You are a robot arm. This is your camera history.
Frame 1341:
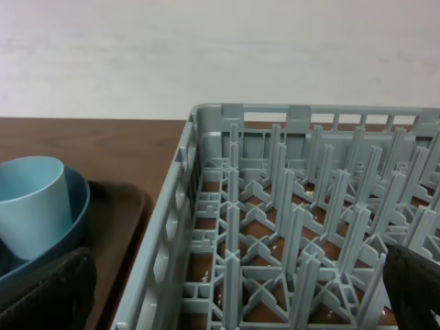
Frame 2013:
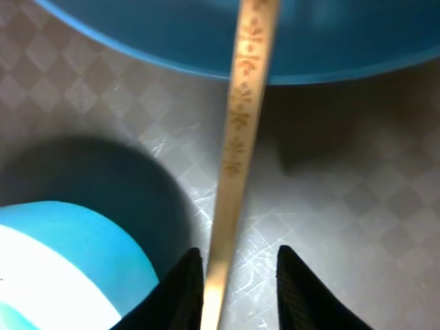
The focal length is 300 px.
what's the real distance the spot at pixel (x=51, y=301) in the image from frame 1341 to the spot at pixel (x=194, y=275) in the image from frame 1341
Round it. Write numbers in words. twenty-three centimetres
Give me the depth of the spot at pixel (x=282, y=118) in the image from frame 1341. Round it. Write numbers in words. forty-seven centimetres
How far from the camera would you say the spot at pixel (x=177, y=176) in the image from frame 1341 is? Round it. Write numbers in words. twenty-seven centimetres
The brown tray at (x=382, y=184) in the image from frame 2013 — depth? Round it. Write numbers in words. twelve centimetres
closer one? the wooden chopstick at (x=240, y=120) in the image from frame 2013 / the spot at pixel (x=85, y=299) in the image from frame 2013 the wooden chopstick at (x=240, y=120) in the image from frame 2013
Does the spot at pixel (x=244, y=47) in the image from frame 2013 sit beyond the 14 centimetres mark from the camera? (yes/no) no
